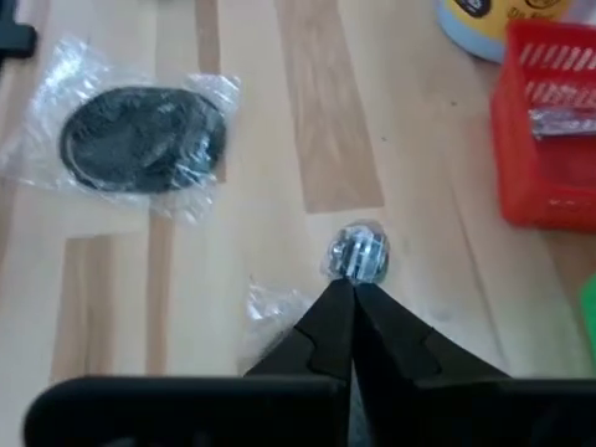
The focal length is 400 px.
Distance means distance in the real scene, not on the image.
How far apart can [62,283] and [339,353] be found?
19.4 cm

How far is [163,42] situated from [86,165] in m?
0.108

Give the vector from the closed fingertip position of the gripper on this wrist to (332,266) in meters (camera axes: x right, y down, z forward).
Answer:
(0.004, 0.004, 0.107)

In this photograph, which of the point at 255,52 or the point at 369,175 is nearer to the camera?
the point at 369,175

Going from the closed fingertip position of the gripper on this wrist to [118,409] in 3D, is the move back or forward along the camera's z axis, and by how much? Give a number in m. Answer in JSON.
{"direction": "back", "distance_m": 0.072}

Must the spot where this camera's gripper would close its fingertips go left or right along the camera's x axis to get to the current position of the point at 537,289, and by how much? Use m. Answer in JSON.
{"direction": "right", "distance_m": 0.115}

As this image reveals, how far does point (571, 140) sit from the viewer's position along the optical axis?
0.250 meters

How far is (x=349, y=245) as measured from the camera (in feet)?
0.708

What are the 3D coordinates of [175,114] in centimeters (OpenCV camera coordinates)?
(-7.5, -6.7, 25.1)

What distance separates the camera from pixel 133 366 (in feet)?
0.637

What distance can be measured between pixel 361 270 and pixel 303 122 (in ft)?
0.345

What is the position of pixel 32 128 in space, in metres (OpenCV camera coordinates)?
(-0.161, -0.058, 0.249)

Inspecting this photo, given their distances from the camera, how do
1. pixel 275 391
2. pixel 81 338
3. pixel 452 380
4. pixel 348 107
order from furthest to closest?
1. pixel 348 107
2. pixel 81 338
3. pixel 452 380
4. pixel 275 391

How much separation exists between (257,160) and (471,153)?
0.133 metres

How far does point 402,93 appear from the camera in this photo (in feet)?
0.881

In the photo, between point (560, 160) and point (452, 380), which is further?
point (560, 160)

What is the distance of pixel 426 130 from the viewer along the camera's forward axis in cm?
25.6

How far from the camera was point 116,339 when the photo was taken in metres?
0.200

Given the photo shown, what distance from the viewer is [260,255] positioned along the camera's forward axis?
0.219 meters

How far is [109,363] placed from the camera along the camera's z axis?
19.5cm

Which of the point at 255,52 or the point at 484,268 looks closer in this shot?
the point at 484,268

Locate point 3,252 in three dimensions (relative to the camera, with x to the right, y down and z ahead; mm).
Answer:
(-156, 16, 218)

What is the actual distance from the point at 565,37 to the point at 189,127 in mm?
225

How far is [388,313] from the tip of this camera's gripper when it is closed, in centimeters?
2.7

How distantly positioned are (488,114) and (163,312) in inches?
9.23

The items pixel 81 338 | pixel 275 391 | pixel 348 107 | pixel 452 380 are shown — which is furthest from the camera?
pixel 348 107

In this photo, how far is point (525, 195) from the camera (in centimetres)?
19.3
